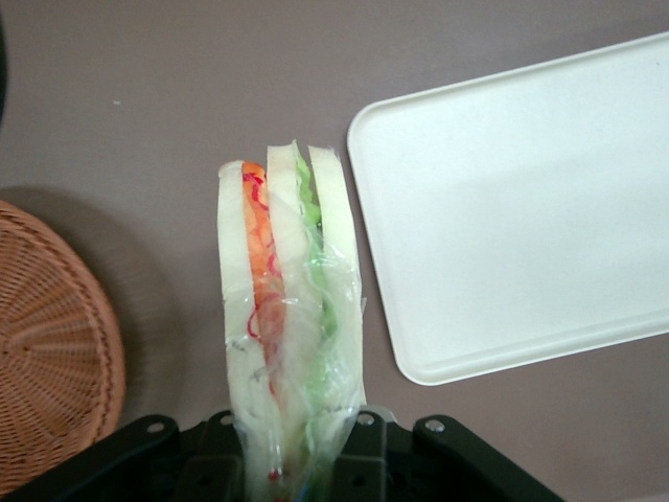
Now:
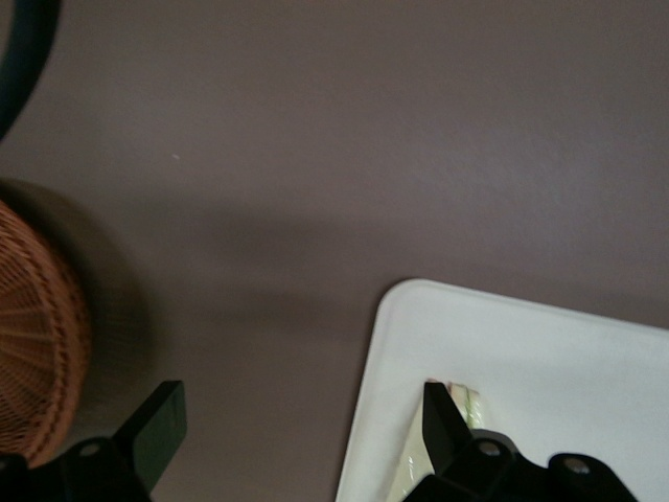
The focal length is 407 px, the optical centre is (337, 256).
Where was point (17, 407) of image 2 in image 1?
[72, 399]
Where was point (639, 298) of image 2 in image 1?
[559, 41]
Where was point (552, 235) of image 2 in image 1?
[463, 21]
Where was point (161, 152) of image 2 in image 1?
[102, 104]
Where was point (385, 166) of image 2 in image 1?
[298, 27]
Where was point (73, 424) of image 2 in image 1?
[130, 396]
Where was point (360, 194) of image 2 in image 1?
[288, 61]
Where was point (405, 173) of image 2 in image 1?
[317, 25]
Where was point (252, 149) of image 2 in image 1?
[179, 64]
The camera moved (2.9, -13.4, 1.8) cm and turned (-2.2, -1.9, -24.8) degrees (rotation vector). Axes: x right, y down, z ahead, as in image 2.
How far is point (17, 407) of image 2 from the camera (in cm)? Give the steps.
In image 1: (72, 399)
Lens distortion: small
With the camera's turn undone = (72, 399) rotated by (2.2, 1.9, 24.8) degrees = (61, 262)
Shift in y = 262 - 407 = -145 px
Pixels from centre = 262 - 256 = 6 px
Depth = (focal length · move down - pixels from centre · move ahead) / shift = (407 · (-13.4) - 6 · 1.8) / (-145) = (-5453.8 - 10.8) / (-145) = -5464.6 / (-145) = 37.7 cm
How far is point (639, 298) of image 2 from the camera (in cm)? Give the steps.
In image 1: (559, 41)
Lens distortion: small
With the camera's turn undone = (559, 41) rotated by (2.2, 1.9, 24.8) degrees = (657, 137)
Shift in y = 137 - 298 = -161 px
Pixels from centre = 137 - 256 = -119 px
Depth = (focal length · move down - pixels from centre · move ahead) / shift = (407 · (-13.4) - (-119) · 1.8) / (-161) = (-5453.8 - (-214.2)) / (-161) = -5239.6 / (-161) = 32.5 cm
